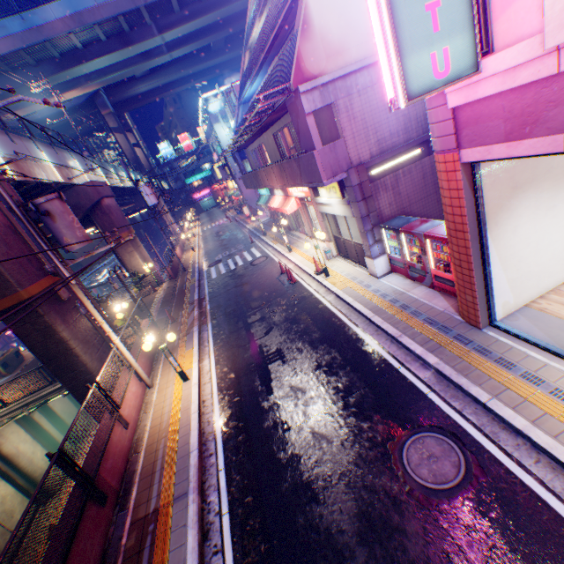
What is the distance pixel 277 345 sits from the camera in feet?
34.4

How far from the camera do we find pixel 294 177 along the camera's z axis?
40.3 ft

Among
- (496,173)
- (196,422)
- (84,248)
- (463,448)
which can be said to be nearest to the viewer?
(463,448)

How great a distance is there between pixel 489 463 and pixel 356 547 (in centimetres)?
271

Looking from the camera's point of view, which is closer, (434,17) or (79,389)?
(434,17)

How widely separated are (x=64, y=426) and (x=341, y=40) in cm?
2622

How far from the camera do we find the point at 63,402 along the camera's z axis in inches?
773

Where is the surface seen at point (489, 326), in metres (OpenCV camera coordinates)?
(5.34, 1.14, 7.25)

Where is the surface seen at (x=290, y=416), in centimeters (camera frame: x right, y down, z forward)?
(22, 355, 745)

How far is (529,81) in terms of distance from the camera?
3936mm

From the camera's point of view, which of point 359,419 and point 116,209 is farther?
point 116,209

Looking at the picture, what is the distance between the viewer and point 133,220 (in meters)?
64.4

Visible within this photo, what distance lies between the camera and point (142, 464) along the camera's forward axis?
7.67 meters

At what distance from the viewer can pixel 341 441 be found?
6.33 m

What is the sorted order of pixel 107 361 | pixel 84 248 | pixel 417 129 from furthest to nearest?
pixel 84 248 > pixel 417 129 > pixel 107 361

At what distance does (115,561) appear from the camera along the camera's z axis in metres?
5.70

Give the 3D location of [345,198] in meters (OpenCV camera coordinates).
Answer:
(2.49, -3.29, 11.15)

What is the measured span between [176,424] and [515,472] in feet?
26.6

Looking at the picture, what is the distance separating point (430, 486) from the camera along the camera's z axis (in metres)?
4.99

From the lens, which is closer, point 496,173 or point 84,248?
point 496,173

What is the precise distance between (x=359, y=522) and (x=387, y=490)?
74 centimetres

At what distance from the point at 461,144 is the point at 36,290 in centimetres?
1322

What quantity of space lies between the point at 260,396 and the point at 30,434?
16828 millimetres
